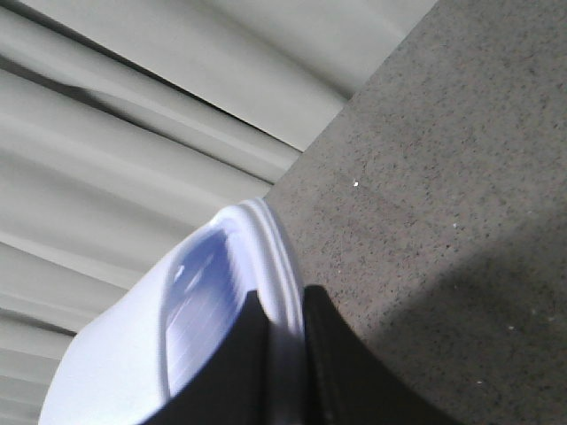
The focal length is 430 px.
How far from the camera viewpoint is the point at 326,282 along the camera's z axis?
42.6cm

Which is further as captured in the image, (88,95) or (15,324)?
(15,324)

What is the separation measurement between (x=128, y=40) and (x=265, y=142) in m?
0.206

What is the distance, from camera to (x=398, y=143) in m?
0.420

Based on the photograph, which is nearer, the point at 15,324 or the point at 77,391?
the point at 77,391

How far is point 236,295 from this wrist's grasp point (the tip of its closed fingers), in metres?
0.048

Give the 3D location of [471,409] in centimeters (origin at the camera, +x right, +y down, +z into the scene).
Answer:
(10.6, 11.9, 25.1)

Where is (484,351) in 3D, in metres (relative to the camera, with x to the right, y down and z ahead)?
(0.117, 0.088, 0.259)

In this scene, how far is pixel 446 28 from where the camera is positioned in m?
0.431

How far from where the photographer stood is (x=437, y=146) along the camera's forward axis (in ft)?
1.214

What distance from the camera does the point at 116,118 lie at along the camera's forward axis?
1.899ft

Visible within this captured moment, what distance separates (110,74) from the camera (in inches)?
20.26

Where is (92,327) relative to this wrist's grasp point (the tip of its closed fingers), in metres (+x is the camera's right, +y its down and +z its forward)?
(-0.079, 0.018, 0.059)

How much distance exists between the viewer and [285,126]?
0.568 metres

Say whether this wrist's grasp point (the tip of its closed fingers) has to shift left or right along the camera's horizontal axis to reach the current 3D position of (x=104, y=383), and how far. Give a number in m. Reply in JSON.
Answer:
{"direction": "left", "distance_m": 0.063}

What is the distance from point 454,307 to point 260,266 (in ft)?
0.727

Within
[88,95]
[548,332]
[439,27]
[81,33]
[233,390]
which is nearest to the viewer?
[233,390]

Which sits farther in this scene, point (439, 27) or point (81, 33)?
point (81, 33)

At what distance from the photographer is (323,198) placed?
499 millimetres

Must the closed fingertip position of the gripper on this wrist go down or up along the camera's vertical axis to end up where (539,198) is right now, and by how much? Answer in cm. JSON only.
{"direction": "up", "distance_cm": 3.5}

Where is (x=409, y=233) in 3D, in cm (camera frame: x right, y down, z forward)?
(10.0, 2.5, 35.4)

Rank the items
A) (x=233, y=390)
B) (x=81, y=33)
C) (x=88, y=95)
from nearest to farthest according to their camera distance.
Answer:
1. (x=233, y=390)
2. (x=81, y=33)
3. (x=88, y=95)

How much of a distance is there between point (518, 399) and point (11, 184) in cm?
67.6

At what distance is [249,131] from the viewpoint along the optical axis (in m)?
0.579

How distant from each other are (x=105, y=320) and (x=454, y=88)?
0.337m

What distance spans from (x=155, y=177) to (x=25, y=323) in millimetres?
544

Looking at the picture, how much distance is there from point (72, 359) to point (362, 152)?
359mm
